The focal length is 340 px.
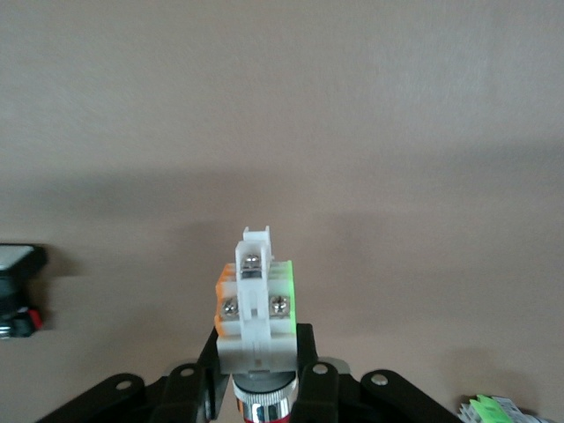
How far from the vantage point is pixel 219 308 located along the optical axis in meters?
0.133

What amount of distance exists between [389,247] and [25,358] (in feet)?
0.867

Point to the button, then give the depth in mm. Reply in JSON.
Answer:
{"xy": [254, 304], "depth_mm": 126}

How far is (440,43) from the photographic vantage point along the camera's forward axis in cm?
18.8

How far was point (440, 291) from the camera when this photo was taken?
0.225 meters

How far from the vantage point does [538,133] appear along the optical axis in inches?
7.85

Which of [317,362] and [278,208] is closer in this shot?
[317,362]

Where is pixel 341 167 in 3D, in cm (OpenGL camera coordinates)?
(3.4, 2.9, -20.6)

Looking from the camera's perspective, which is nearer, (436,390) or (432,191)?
(432,191)

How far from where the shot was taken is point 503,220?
21.2 centimetres

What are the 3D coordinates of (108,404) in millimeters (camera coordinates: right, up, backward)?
(-51, -55, -99)

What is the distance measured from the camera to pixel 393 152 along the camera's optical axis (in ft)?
0.666

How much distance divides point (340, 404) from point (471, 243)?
0.156m

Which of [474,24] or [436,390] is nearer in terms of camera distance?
[474,24]

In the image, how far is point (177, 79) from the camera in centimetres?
19.4

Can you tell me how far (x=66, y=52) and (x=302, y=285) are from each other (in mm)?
196

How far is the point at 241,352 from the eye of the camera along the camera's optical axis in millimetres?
129

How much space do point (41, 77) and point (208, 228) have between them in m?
0.129
